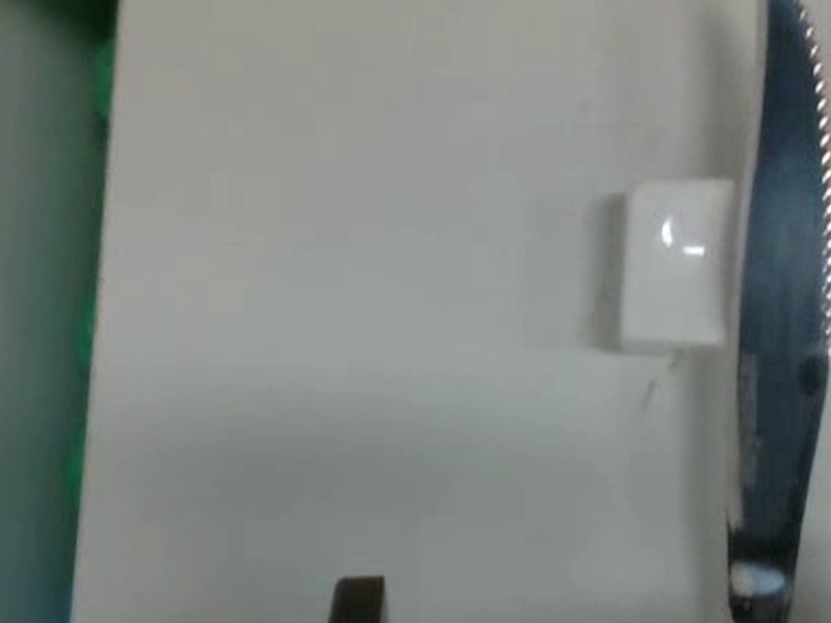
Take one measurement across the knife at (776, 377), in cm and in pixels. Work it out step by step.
Actual span: about 1.6 cm
Opposite edges: (738, 376), (827, 379)
Apparent span = sqrt((827 - 738)^2 + (379 - 376)^2) = 89 px
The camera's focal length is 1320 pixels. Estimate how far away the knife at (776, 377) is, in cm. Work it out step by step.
Distance = focal length * actual span / apparent span = 1320 * 1.6 / 89 = 23.7 cm
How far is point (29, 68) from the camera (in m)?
0.491
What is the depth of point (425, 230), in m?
0.280
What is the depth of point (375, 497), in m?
0.279
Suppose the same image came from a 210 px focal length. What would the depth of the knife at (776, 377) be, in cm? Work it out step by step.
Distance = focal length * actual span / apparent span = 210 * 1.6 / 89 = 3.8 cm
